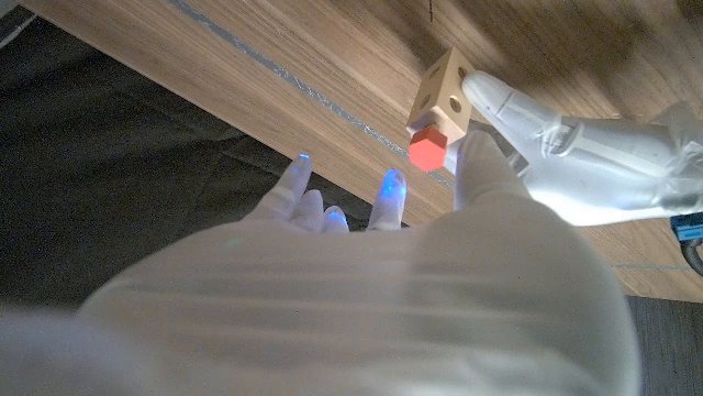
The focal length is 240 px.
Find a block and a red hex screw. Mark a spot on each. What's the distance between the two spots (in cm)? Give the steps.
Block: pixel (445, 92), depth: about 14.8 cm
Red hex screw: pixel (427, 149), depth: about 14.9 cm
Offset across the image: about 3.3 cm
Depth offset = 14.9 - 14.8 = 0.1 cm
Straight-line distance = sqrt(offset across the image^2 + depth offset^2) = sqrt(3.3^2 + 0.1^2) = 3.3 cm
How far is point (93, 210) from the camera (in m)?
0.445
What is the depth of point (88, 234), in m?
0.436
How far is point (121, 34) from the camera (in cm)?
40.0
